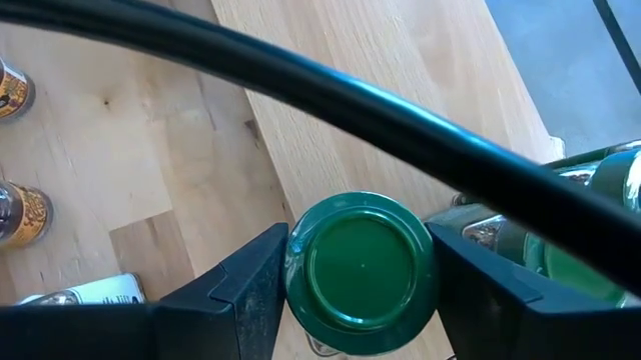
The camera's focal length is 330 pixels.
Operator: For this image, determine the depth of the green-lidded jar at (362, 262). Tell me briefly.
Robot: The depth of the green-lidded jar at (362, 262) is 8.7 cm.
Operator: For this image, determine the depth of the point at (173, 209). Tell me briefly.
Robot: The depth of the point at (173, 209) is 22.7 cm.
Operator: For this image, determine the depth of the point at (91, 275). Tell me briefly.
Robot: The depth of the point at (91, 275) is 21.1 cm.
